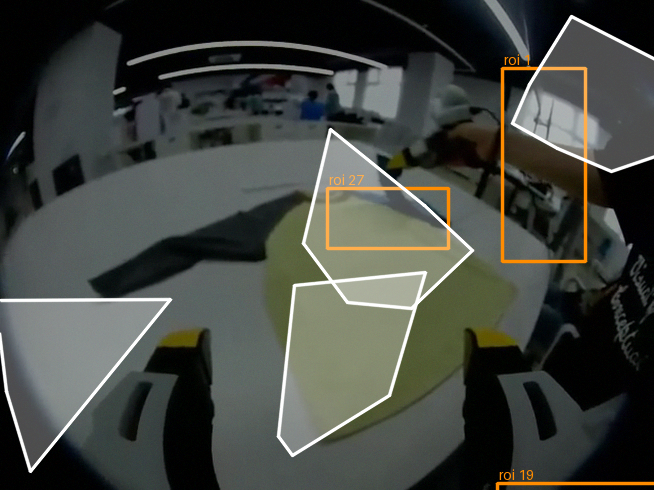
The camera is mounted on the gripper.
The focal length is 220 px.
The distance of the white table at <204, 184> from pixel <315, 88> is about 6.291 meters.
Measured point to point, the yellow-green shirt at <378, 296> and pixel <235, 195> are 0.375 meters apart.
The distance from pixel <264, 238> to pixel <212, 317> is 0.151 meters.
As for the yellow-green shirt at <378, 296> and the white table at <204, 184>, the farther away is the white table.
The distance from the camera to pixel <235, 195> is 0.445 meters.
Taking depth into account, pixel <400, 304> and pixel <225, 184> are 0.488 meters apart.
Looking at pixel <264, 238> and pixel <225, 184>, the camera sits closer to pixel <264, 238>.
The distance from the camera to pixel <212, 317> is 0.198 meters.
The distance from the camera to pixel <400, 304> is 0.249 meters.
